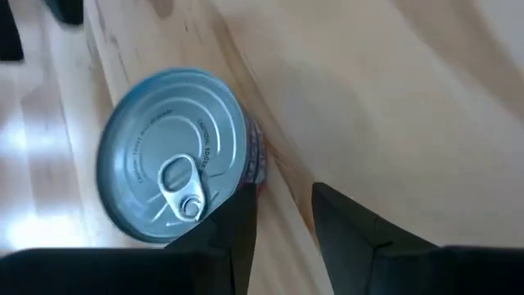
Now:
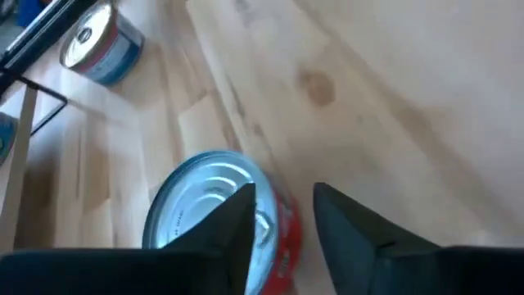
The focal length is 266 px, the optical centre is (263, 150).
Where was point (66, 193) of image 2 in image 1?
out of view
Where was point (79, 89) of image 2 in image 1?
out of view
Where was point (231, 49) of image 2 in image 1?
out of view
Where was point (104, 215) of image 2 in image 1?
out of view
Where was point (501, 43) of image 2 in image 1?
out of view
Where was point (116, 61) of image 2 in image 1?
out of view
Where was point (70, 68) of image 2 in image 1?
out of view
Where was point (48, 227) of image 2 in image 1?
out of view
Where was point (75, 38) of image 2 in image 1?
out of view
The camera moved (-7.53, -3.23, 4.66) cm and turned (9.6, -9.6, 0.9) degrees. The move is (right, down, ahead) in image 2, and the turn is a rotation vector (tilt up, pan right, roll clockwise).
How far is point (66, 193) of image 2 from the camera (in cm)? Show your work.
Match in image 1: out of view, so can't triangulate
Depth by eye ~ 26.8 cm
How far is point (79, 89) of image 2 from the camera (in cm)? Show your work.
Match in image 1: out of view, so can't triangulate
Depth by eye ~ 34.3 cm
